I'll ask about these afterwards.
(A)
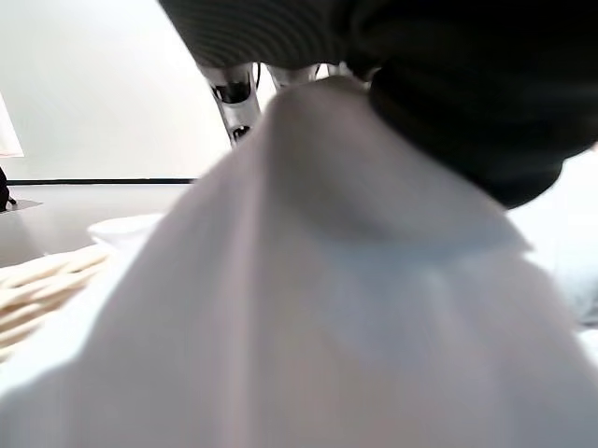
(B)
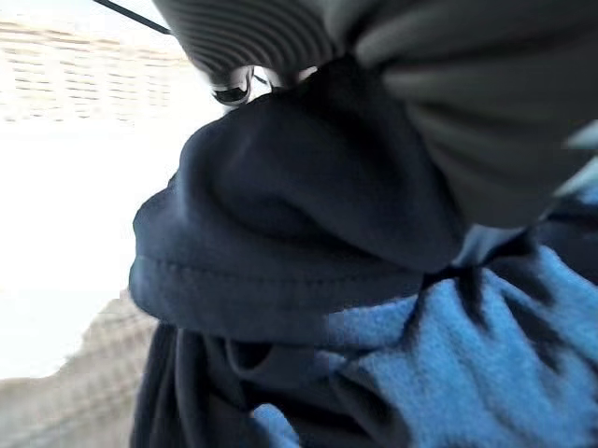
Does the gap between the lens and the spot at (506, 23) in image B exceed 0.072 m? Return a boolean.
false
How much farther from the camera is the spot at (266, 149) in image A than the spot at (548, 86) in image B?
0.041 m
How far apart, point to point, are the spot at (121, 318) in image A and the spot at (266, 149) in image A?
0.059 m
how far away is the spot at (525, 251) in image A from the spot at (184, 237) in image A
0.091 m
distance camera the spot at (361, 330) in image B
0.069 m
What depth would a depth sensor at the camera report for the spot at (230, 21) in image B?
0.064 m
